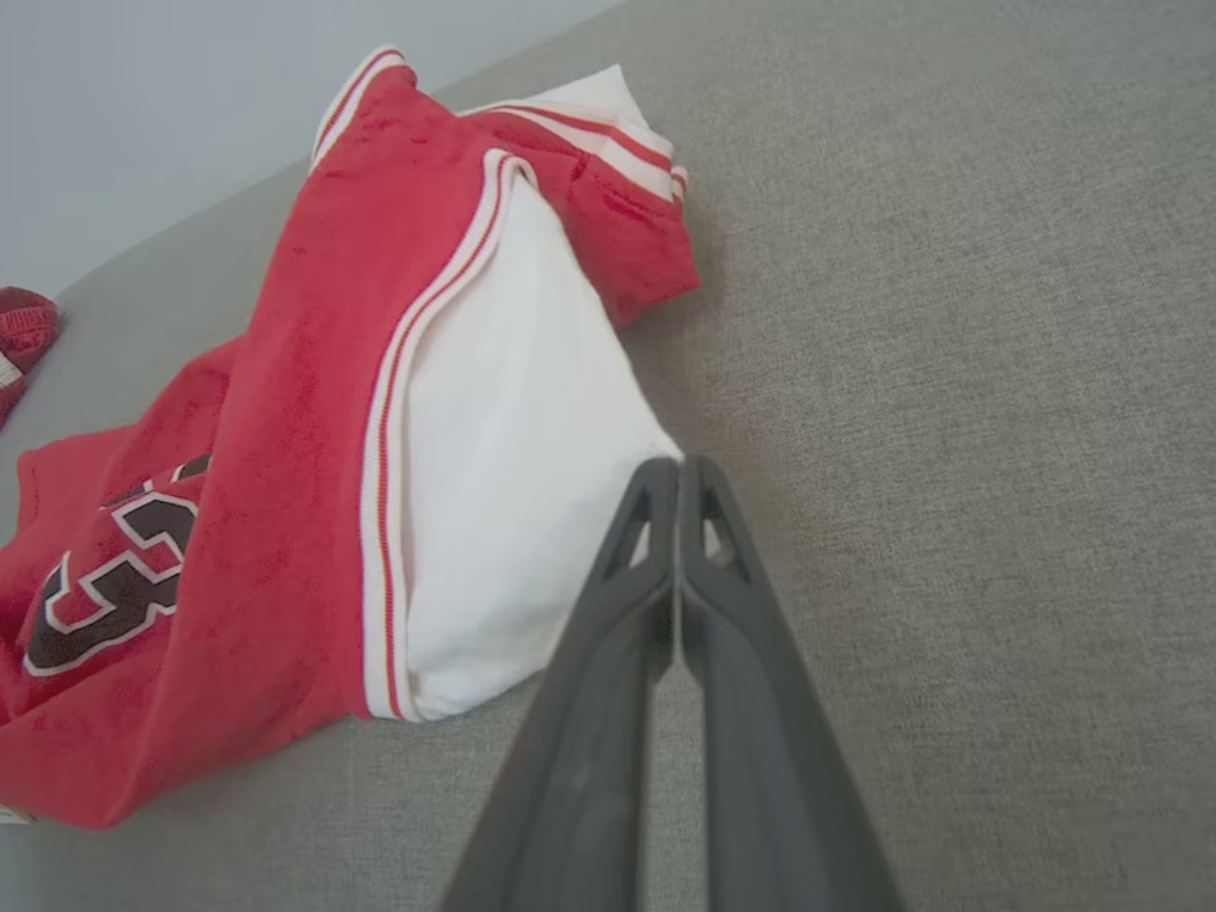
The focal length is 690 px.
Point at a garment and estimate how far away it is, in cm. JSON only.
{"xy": [292, 558], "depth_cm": 17.2}
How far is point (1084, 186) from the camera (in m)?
0.182
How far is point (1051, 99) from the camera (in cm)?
20.2
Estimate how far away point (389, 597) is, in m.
0.161
